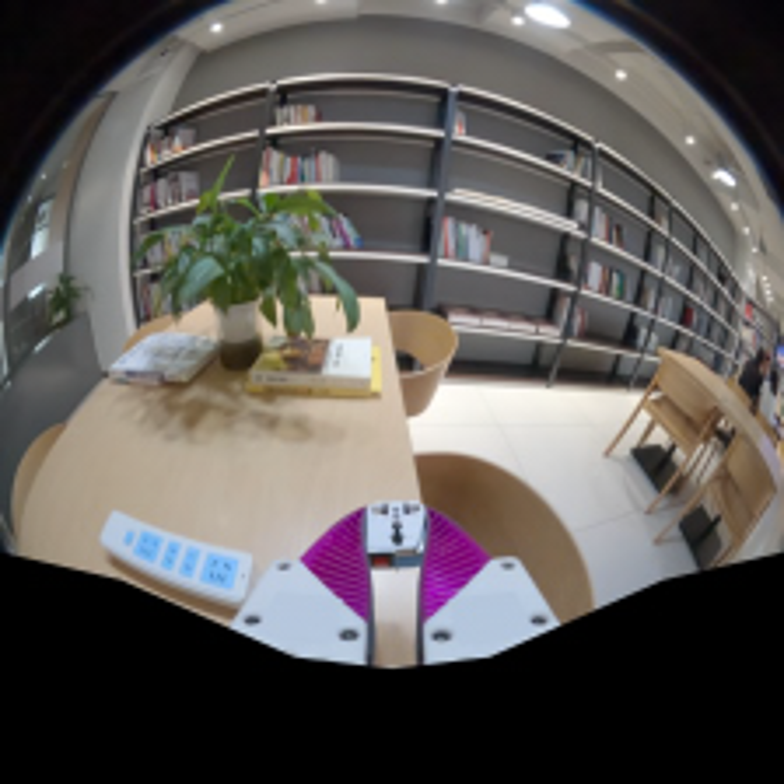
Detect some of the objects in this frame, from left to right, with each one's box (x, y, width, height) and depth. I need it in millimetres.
white power strip: [102, 511, 150, 95], 197 mm
white book: [108, 332, 109, 53], 504 mm
wooden chair: [122, 315, 53, 39], 784 mm
green potted plant: [133, 158, 227, 213], 370 mm
white book: [248, 336, 123, 52], 525 mm
wooden chair: [388, 312, 70, 104], 977 mm
wooden chair: [416, 455, 179, 168], 413 mm
white book: [444, 304, 36, 22], 1886 mm
white book: [480, 312, 28, 17], 1904 mm

